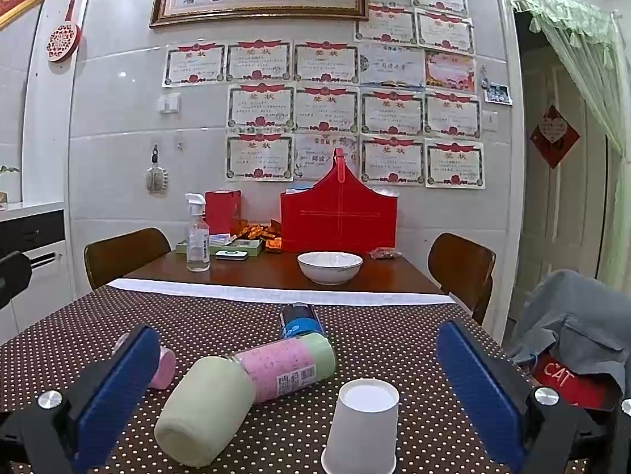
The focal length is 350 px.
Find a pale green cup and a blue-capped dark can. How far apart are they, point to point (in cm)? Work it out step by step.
Pale green cup: at (206, 410), depth ≈ 28.0 cm
Blue-capped dark can: at (301, 321), depth ≈ 49.2 cm
Gap in the image plane ≈ 9.2 cm
Depth gap = 49.2 − 28.0 = 21.2 cm
Straight-line distance = √(gap in the image plane² + depth gap²) = √(9.2² + 21.2²) = 23.1 cm
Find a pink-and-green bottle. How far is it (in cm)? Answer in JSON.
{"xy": [291, 367], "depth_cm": 38.8}
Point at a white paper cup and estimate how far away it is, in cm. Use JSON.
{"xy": [362, 433], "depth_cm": 25.3}
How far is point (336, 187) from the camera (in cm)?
120.5
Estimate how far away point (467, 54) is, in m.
1.30
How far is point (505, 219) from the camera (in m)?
1.40
